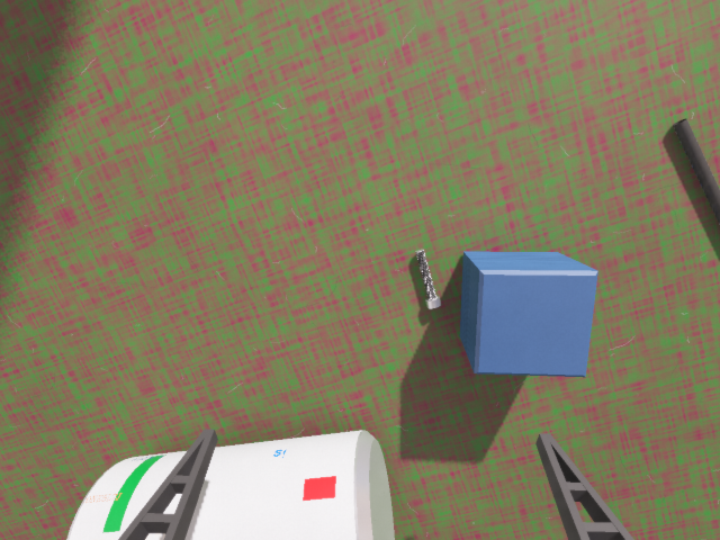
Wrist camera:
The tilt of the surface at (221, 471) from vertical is 11 degrees.
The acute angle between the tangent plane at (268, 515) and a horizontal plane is 47 degrees.
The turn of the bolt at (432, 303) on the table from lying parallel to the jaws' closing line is 74 degrees.
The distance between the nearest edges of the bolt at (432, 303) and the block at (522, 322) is 0.01 m.
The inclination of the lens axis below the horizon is 76 degrees.
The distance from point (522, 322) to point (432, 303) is 0.04 m.
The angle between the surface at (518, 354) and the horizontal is 0 degrees.
